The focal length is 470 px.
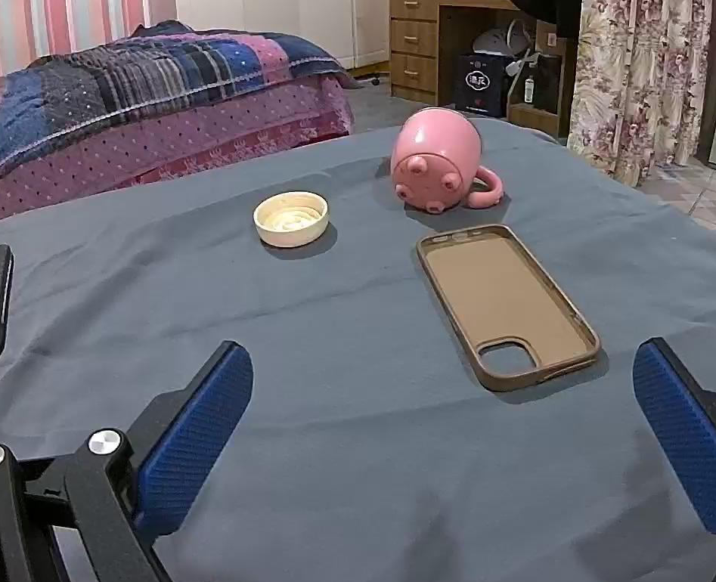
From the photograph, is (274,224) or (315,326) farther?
(274,224)

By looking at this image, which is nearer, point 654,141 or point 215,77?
point 215,77

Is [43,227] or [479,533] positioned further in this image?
[43,227]

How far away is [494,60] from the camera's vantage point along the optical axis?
2.02m

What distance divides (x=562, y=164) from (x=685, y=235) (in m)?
0.17

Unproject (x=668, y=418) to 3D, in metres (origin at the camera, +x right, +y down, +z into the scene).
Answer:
(0.062, 0.029, 0.078)

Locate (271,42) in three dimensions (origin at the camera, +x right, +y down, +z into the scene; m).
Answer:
(-0.272, -0.692, 1.190)

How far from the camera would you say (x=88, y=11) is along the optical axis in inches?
85.01

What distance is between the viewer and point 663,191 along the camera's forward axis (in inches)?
55.11

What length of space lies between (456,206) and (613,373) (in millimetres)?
214

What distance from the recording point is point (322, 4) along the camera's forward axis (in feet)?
8.31

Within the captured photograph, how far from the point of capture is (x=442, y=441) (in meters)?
0.22

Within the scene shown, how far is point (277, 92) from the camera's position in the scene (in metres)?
1.19

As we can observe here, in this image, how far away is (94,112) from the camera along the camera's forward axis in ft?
3.09

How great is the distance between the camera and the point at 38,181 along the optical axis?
0.89 metres

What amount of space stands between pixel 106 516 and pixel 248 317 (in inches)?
9.73

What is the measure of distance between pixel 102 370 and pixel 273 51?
1157mm
